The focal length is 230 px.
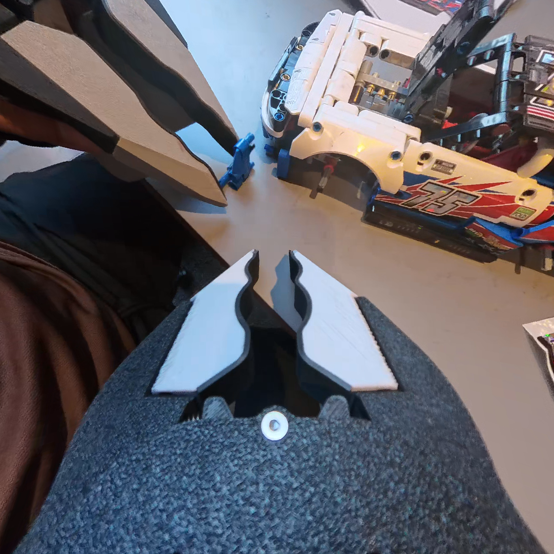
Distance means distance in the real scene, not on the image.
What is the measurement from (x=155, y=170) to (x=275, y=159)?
0.094 m

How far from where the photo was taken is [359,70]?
0.151m

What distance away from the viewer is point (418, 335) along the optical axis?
0.156 m

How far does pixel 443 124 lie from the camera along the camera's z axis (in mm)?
137

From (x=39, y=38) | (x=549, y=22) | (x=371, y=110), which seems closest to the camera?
(x=39, y=38)

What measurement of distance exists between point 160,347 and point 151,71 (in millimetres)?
147

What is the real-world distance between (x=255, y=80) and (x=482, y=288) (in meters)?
0.245

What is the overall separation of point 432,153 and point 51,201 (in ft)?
1.146

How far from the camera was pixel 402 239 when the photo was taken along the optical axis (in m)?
0.173

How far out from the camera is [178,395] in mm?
62

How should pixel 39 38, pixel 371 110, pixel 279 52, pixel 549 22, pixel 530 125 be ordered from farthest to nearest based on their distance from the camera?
pixel 549 22, pixel 279 52, pixel 371 110, pixel 530 125, pixel 39 38

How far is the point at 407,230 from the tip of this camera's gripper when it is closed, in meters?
0.097

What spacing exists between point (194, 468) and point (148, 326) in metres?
0.217

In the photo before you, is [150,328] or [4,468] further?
[150,328]

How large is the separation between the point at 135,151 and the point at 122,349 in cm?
15.1

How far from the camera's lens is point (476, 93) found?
0.488ft

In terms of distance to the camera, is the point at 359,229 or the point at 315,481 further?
the point at 359,229

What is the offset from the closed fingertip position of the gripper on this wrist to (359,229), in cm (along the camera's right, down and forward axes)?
(6.2, -2.1, 2.0)

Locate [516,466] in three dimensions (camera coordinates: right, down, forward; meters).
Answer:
(0.145, 0.114, 0.140)

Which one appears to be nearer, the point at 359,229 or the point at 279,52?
the point at 359,229

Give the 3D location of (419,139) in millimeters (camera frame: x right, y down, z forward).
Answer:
(84, -81, 138)

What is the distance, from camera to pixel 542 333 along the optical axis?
0.528 ft

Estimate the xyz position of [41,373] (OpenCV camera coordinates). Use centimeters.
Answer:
(-13.3, 5.5, 13.2)

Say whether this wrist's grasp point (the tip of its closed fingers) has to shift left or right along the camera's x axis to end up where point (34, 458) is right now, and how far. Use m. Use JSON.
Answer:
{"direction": "left", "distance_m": 0.119}

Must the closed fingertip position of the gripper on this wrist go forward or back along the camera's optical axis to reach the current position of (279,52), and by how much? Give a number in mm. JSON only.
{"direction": "forward", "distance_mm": 57}

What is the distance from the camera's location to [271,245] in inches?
6.43

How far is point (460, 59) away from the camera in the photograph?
11.4 cm
